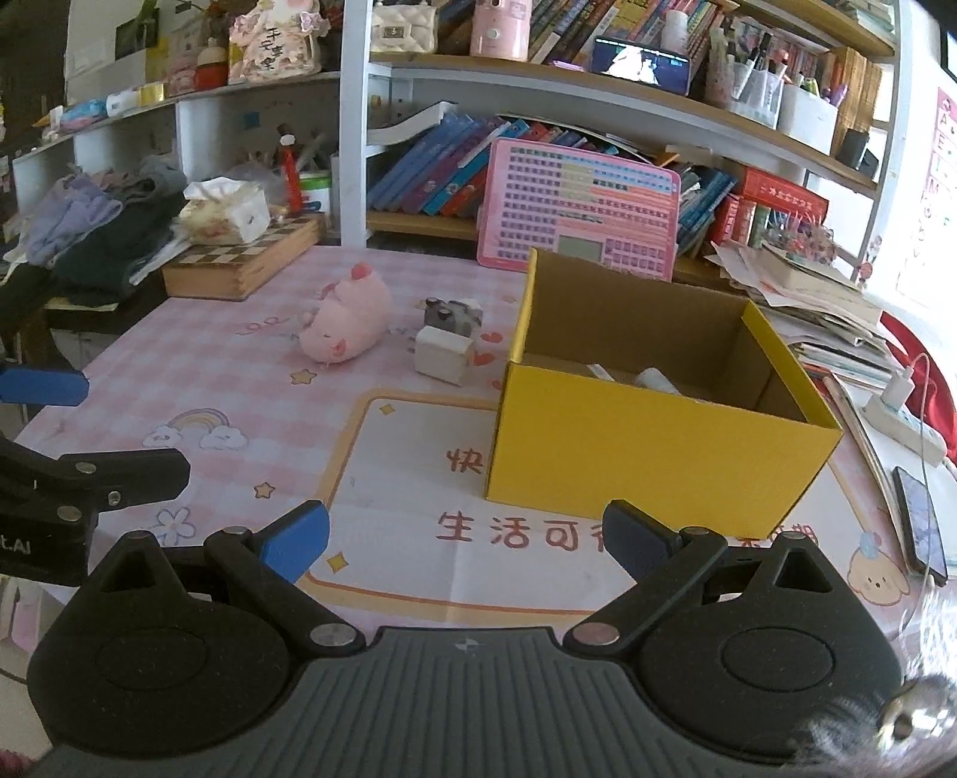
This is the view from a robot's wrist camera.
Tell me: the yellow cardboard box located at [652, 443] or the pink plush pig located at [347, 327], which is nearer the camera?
yellow cardboard box
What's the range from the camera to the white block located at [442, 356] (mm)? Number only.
414
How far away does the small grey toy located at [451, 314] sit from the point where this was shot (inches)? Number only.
18.0
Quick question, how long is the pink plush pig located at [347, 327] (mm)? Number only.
106
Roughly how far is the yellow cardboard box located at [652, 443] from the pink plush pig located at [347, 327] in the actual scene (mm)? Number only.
291
